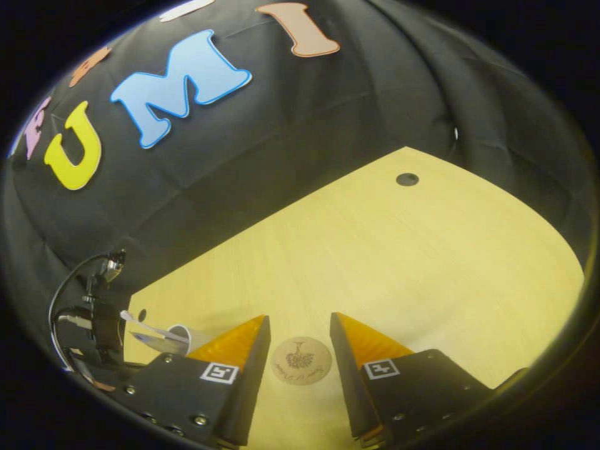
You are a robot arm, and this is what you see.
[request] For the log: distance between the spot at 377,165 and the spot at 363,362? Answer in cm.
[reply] 55.3 cm
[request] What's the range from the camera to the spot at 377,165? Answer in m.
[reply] 0.520 m
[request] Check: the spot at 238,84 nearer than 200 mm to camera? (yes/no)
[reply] no
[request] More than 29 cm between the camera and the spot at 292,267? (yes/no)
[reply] yes
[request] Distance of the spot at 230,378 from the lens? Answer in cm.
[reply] 5.8 cm
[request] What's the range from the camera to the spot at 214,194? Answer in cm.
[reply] 53.5 cm
